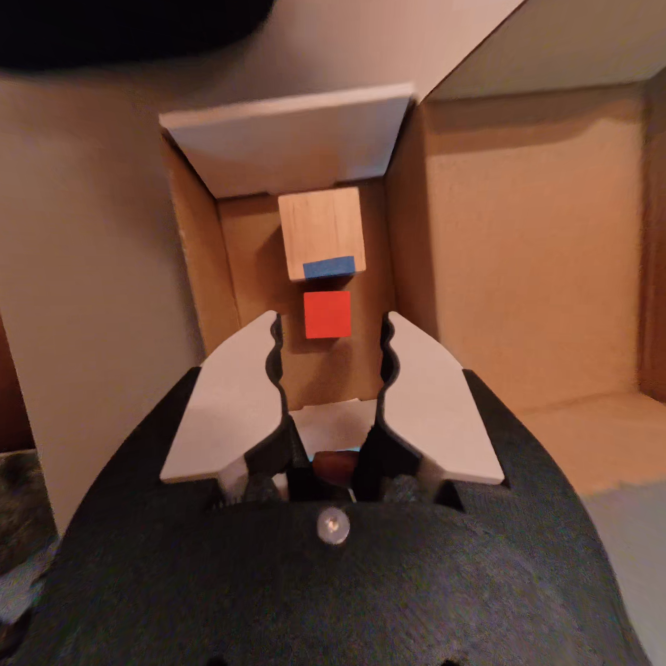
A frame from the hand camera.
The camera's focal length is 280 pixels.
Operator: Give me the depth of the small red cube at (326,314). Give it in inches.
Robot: around 6.0 in
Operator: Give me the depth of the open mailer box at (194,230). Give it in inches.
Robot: around 5.1 in
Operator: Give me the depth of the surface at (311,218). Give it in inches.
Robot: around 5.2 in
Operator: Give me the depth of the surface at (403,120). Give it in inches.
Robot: around 5.2 in
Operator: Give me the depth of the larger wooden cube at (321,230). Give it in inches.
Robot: around 5.3 in
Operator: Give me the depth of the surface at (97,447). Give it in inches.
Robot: around 7.2 in
